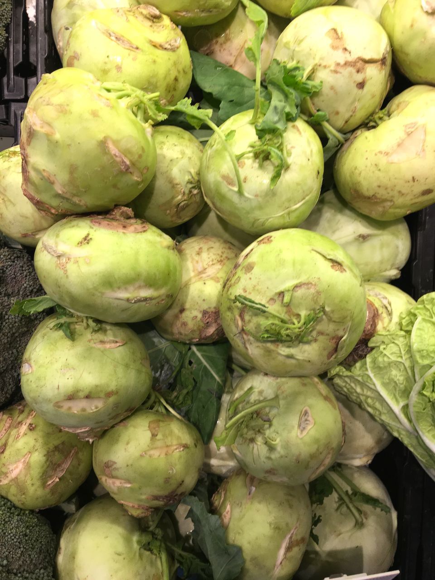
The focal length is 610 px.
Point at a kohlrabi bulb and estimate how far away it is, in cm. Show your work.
Location: (340, 61)
Edge pixels: (310, 10), (372, 113)
Size in the image = √((372 - 310)² + (113 - 10)²) = 120 px
Actual size ≈ 8.2 cm
Distance = focal length × actual size / size in the image = 610 × 8.2 / 120 = 41.7 cm
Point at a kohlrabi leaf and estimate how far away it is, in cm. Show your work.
Location: (187, 376)
Edge pixels: (148, 322), (216, 421)
Size in the image = √((216 - 148)² + (421 - 322)²) = 120 px
Actual size ≈ 9.2 cm
Distance = focal length × actual size / size in the image = 610 × 9.2 / 120 = 46.8 cm
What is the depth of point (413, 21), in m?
0.419
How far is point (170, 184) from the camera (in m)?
0.428
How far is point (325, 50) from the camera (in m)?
0.411
